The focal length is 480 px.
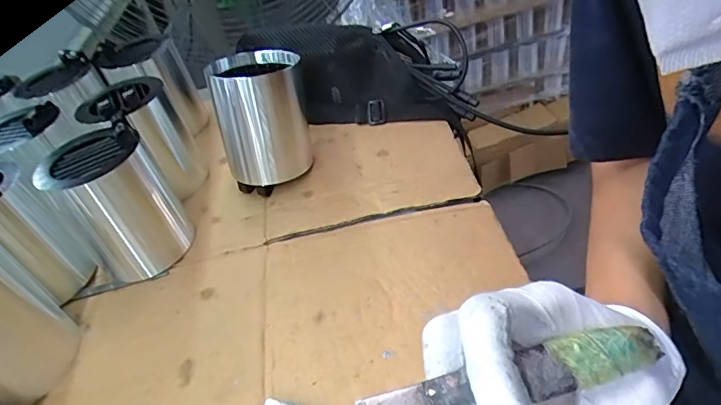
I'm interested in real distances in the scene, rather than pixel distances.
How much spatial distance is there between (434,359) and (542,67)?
172.6 centimetres

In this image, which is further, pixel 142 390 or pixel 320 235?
pixel 320 235

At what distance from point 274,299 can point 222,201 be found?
0.512 feet

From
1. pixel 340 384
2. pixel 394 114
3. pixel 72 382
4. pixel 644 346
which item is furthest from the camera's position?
pixel 394 114

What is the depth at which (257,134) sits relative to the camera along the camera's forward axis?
475 millimetres

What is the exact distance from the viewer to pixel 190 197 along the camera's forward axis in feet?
1.685

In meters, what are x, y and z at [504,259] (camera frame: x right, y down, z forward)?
(0.115, 0.046, 0.383)

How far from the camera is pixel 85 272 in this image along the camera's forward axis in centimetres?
44.3

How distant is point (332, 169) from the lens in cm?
50.9

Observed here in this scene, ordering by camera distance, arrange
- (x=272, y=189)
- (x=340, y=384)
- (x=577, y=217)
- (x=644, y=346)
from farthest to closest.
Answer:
(x=577, y=217), (x=272, y=189), (x=340, y=384), (x=644, y=346)

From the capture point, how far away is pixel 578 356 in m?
0.202

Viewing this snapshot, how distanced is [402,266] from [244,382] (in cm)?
14.8

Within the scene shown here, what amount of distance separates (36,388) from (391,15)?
55.33 inches

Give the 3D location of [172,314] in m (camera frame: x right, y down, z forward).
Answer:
(-0.157, 0.093, 0.399)

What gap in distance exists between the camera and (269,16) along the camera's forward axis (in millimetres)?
1086

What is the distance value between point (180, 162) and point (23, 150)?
0.471 ft

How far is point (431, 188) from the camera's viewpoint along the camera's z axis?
458 millimetres

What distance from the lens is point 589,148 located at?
0.362 m

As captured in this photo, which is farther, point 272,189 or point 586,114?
point 272,189

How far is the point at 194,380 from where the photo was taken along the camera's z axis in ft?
1.135

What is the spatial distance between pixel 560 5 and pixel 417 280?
1.544 metres

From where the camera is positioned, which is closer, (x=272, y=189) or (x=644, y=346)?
(x=644, y=346)

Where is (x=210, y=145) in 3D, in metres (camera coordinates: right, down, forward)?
(-0.184, -0.070, 0.585)
